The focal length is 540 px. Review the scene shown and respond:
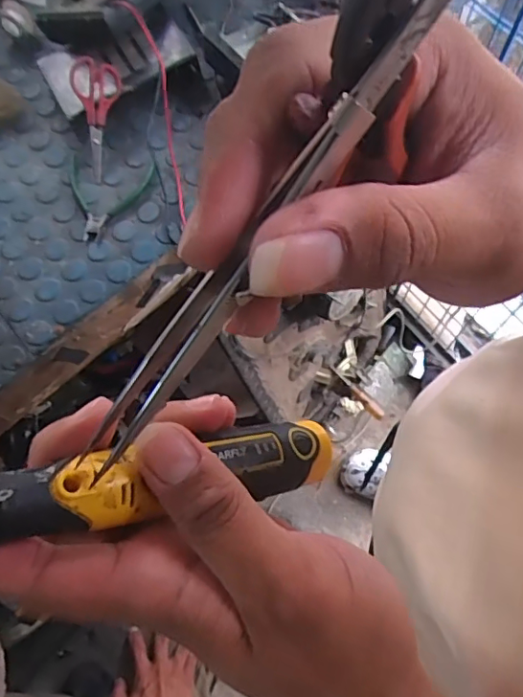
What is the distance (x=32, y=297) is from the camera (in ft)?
1.852

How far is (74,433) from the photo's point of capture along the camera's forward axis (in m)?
0.169

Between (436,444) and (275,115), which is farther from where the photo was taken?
(436,444)

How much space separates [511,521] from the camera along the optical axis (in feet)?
0.773

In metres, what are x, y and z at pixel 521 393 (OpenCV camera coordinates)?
(0.125, 0.022, 0.257)

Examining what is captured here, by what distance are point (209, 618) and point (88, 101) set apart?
0.577 m

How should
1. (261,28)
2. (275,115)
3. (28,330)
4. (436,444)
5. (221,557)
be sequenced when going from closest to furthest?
(275,115), (221,557), (436,444), (28,330), (261,28)

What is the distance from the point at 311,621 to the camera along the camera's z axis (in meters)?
0.153

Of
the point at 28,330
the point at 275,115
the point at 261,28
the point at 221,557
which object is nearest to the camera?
the point at 275,115

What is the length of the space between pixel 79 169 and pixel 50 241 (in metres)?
0.096

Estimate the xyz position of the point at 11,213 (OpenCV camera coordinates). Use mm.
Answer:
(-279, -152, 600)

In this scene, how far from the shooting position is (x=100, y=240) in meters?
0.579

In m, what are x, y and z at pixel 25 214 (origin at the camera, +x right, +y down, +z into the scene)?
(-0.262, -0.149, 0.597)

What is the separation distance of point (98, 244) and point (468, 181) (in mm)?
511

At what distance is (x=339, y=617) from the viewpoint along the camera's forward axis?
155mm

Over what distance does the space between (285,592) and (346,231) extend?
0.341ft

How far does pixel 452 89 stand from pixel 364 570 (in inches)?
5.45

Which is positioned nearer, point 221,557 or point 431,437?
point 221,557

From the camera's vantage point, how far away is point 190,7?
25.95 inches

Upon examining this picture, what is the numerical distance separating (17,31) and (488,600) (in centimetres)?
74.7

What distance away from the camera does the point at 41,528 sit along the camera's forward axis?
16.0cm

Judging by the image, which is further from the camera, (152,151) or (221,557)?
(152,151)

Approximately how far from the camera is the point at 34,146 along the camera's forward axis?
0.621m
